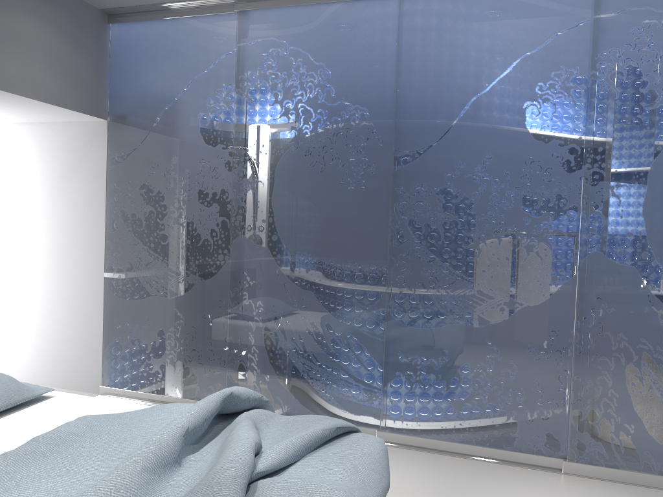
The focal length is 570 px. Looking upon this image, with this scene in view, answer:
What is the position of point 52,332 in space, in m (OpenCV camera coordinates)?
(-2.11, 0.63, 4.35)

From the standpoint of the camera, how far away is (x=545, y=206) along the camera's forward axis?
3.15m

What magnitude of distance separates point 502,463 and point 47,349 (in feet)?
11.0

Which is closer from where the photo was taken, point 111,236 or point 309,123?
point 309,123

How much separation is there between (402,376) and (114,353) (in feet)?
6.94

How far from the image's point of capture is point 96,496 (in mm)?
1629

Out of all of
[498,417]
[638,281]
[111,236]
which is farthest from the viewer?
[111,236]

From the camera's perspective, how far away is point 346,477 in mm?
1945

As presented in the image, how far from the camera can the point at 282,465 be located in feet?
6.44

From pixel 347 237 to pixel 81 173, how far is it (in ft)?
6.90

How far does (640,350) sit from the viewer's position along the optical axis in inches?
118

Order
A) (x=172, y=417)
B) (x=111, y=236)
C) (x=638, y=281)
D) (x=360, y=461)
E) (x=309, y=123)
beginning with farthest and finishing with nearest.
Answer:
(x=111, y=236) > (x=309, y=123) > (x=638, y=281) > (x=172, y=417) > (x=360, y=461)

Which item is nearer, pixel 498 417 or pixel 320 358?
pixel 498 417

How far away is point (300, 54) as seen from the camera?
3.60m

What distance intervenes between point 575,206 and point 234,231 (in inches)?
81.7

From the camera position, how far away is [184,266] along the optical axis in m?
3.94

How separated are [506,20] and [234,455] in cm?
270

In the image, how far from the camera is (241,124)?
12.3 feet

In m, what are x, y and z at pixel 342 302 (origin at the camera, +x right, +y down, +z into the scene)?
(0.07, 0.33, 3.56)

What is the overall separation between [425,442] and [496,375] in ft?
1.94

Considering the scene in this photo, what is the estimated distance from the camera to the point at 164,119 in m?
3.96

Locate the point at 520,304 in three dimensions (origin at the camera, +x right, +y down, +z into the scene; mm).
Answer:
(1057, 313, 3205)

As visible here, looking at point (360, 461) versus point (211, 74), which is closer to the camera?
point (360, 461)
